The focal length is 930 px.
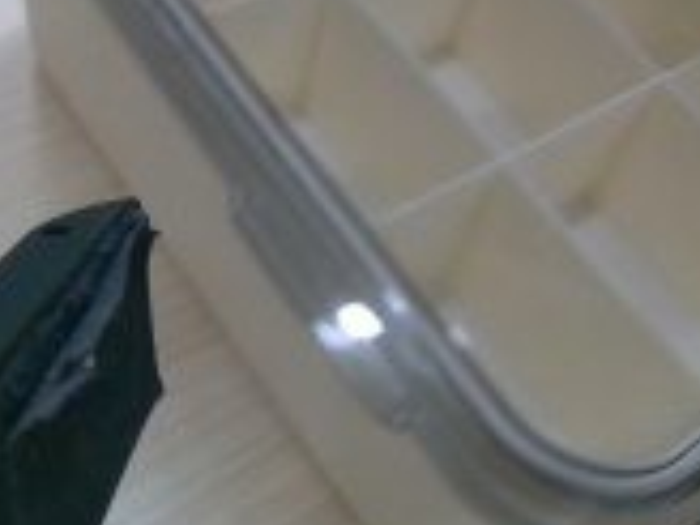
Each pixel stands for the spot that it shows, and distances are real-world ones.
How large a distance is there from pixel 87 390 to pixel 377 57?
0.150 meters

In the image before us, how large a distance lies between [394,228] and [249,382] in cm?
5.2

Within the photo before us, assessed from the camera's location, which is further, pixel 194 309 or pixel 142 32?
pixel 194 309

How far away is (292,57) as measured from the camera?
0.232 meters

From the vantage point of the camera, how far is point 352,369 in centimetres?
13.2

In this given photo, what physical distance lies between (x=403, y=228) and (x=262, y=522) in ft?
0.221

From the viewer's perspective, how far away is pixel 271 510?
19.7cm

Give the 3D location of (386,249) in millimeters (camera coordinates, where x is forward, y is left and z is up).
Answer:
(141, -6, 2)

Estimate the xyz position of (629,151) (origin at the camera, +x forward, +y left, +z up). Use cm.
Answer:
(23.9, -7.3, 2.9)

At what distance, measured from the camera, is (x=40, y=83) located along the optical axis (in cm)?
24.2

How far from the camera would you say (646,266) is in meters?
0.252

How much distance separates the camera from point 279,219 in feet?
0.465

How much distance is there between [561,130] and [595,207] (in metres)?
0.058

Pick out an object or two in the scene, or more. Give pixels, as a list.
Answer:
- transparent lid (582, 6)

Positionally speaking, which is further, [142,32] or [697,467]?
[142,32]

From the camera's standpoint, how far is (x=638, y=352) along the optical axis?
0.618 feet

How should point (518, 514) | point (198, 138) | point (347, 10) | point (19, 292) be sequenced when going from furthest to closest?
point (347, 10), point (198, 138), point (518, 514), point (19, 292)

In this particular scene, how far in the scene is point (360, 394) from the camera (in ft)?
0.431
